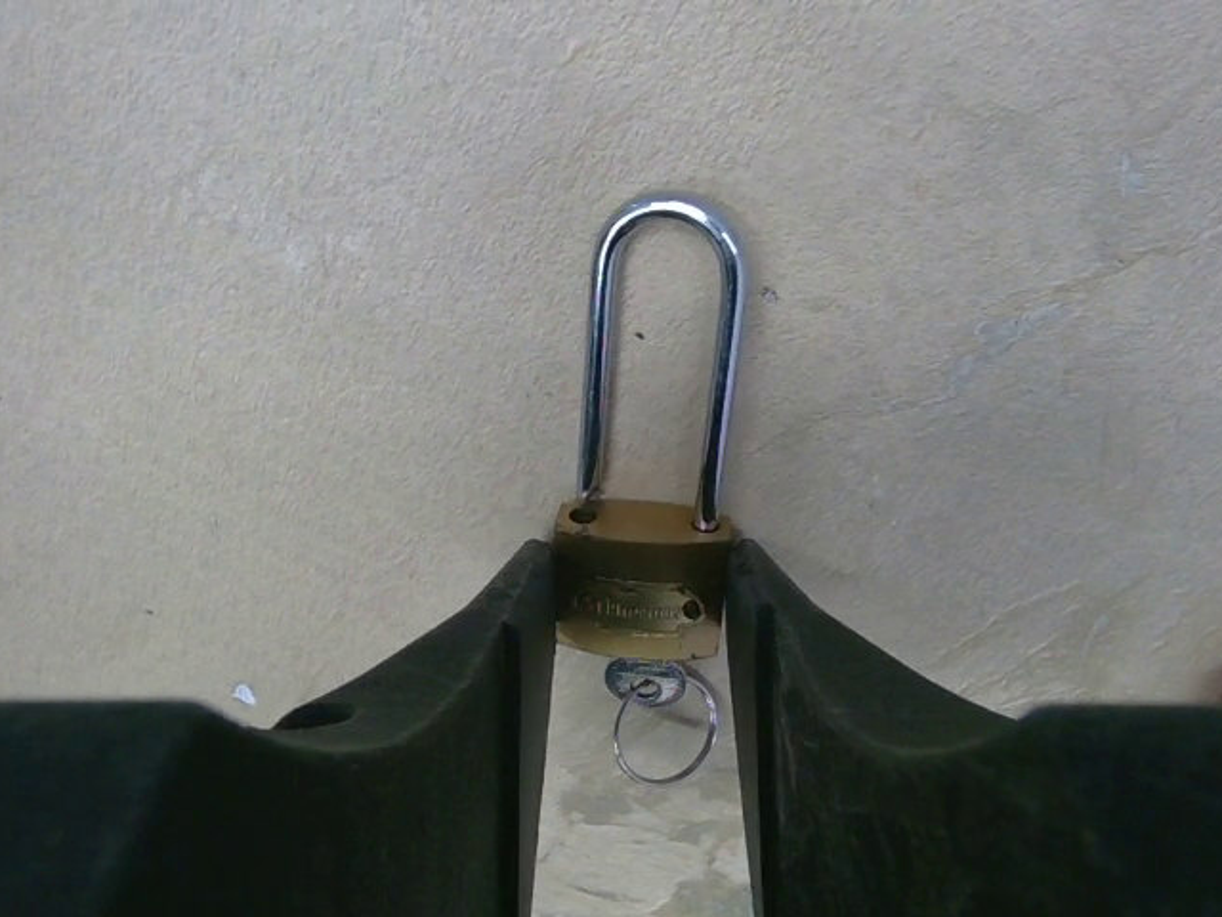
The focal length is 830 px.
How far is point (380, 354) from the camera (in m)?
0.137
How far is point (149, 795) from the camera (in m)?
0.034
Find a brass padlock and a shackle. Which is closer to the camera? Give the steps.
Brass padlock: at (638, 553), depth ≈ 14.2 cm
Shackle: at (678, 209), depth ≈ 12.1 cm
Depths: 12.1 < 14.2
Closer to the camera: shackle
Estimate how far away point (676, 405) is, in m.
0.138
